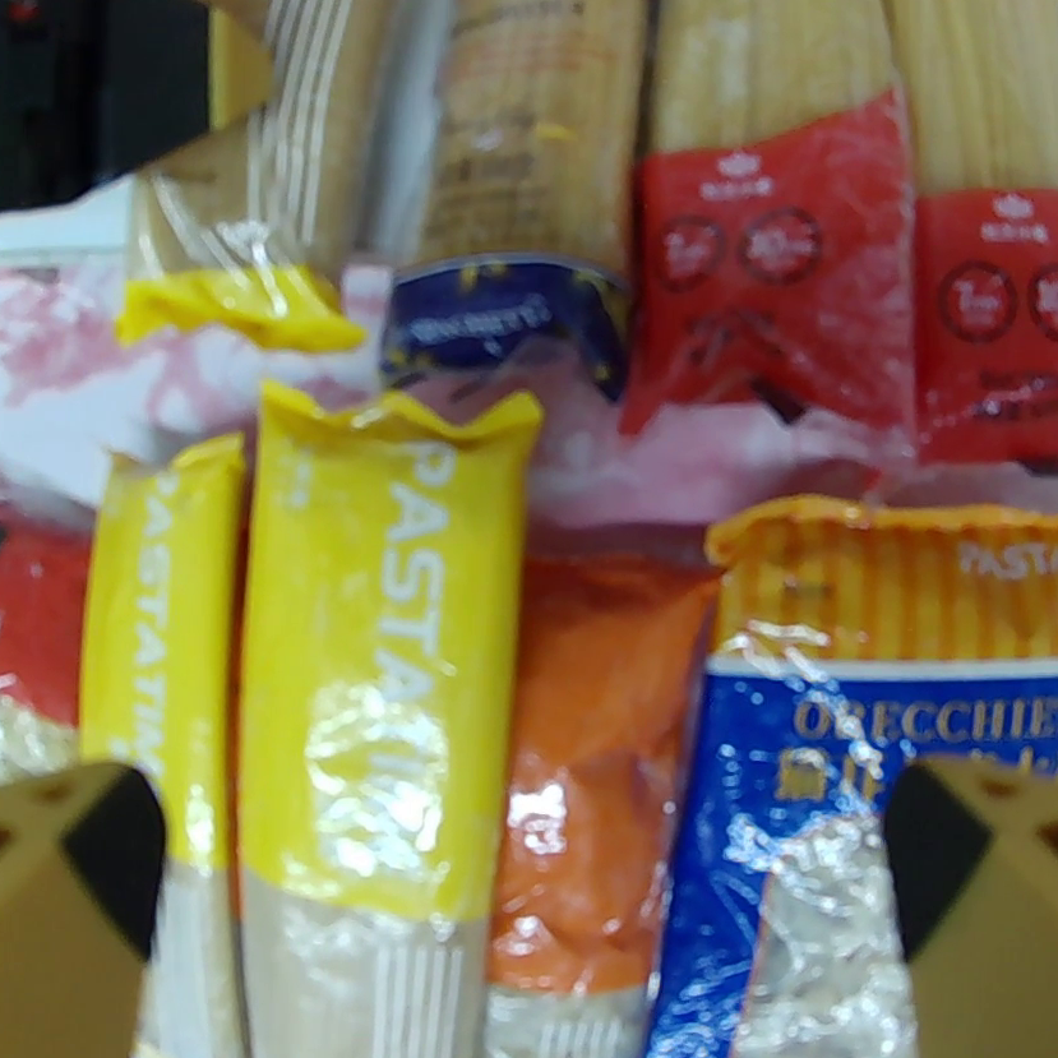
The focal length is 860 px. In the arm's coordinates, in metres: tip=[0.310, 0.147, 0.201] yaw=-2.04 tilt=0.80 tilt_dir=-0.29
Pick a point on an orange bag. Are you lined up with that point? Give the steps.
Orange bag: at (587, 768)
Spot straight below the gripper: (634, 742)
Error right in the image ≈ -0.014 m
Error up in the image ≈ -0.008 m
Image right, in the arm's axes = (cos(yaw), sin(yaw)) = (cos(-2.04), sin(-2.04)) = (-0.452, -0.892)
Image up, in the arm's axes = (-sin(yaw), cos(yaw)) = (0.892, -0.452)
Move = error right * image right + error up * image up = -0.014 * (-0.452, -0.892) + (-0.008) * (0.892, -0.452) = (-0.001, 0.016) m
Target = tip + move = (0.310, 0.147) + (-0.001, 0.016) = (0.309, 0.163) m
Length of the move = sqrt((-0.001)^2 + 0.016^2) = 0.016 m
Lined up (within 0.02 m)? 0.016 < 0.02, so yes
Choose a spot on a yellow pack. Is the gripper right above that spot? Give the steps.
Yellow pack: at (296, 55)
Spot straight below the gripper: (634, 742)
Error right in the image ≈ -0.087 m
Error up in the image ≈ 0.198 m
Image right, in the arm's axes = (cos(yaw), sin(yaw)) = (cos(-2.04), sin(-2.04)) = (-0.452, -0.892)
Image up, in the arm's axes = (-sin(yaw), cos(yaw)) = (0.892, -0.452)
Move = error right * image right + error up * image up = -0.087 * (-0.452, -0.892) + 0.198 * (0.892, -0.452) = (0.216, -0.012) m
Target = tip + move = (0.310, 0.147) + (0.216, -0.012) = (0.526, 0.135) m
Length of the move = sqrt(0.216^2 + (-0.012)^2) = 0.216 m
Lined up (within 0.02 m)? 0.216 >= 0.02, so no
